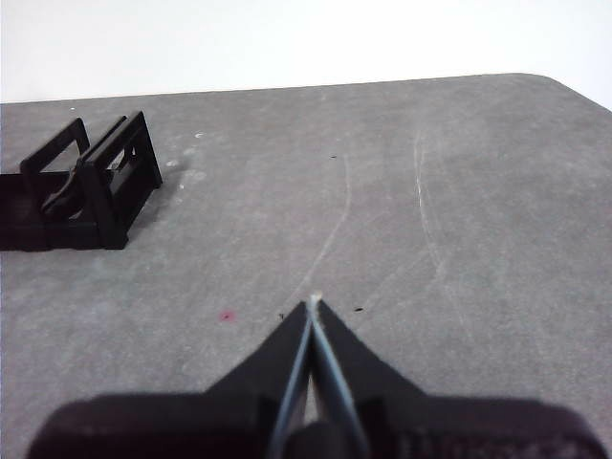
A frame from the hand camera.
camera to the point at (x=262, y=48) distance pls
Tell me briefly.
Maybe 675 mm.
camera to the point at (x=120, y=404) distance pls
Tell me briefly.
Maybe 55 mm.
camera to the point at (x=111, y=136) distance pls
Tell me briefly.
Maybe 361 mm.
